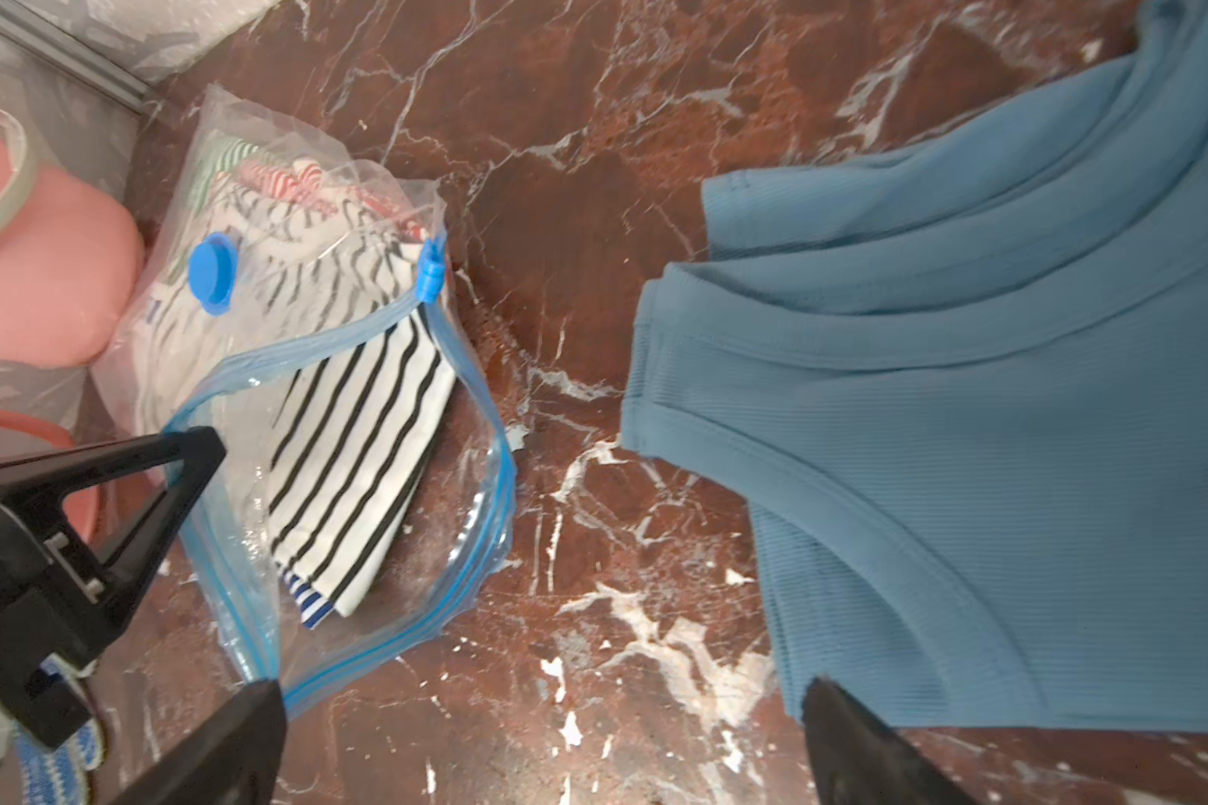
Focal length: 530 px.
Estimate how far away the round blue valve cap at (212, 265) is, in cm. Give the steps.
True span ≈ 5.2 cm
Edges: (207, 313), (216, 233)
Span in pixels = √((216 − 207)² + (313 − 233)²) = 81 px
Distance from the camera = focal length × true span / span in pixels = 530 × 5.2 / 81 = 34.0 cm
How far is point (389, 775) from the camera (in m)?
0.268
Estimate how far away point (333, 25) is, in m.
0.418
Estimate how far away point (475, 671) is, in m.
0.253
